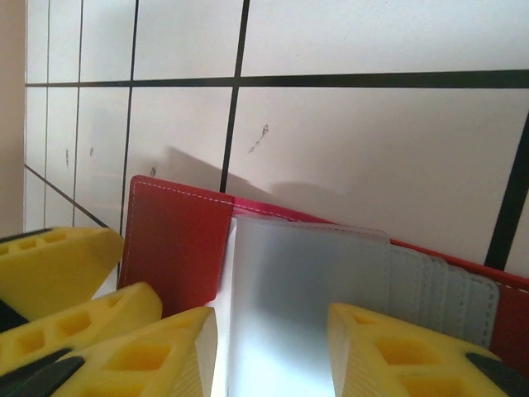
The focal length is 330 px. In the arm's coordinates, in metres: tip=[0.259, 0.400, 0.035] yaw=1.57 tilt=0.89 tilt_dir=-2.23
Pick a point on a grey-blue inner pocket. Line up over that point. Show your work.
Grey-blue inner pocket: at (306, 281)
Where the gripper would land: (294, 314)
Offset right in the picture ~ 0.004 m
Offset up in the picture ~ 0.011 m
Picture right, in the arm's axes = (cos(yaw), sin(yaw)) = (cos(1.57), sin(1.57)) = (0.001, 1.000)
Picture up, in the arm's axes = (-sin(yaw), cos(yaw)) = (-1.000, 0.001)
Move = offset right * picture right + offset up * picture up = 0.004 * (0.001, 1.000) + 0.011 * (-1.000, 0.001) = (-0.011, 0.004) m
New position = tip + move = (0.259, 0.400) + (-0.011, 0.004) = (0.248, 0.404) m
Length of the move = sqrt((-0.011)**2 + 0.004**2) = 0.012 m
Lined up already (within 0.02 m)? 0.012 < 0.02, so yes
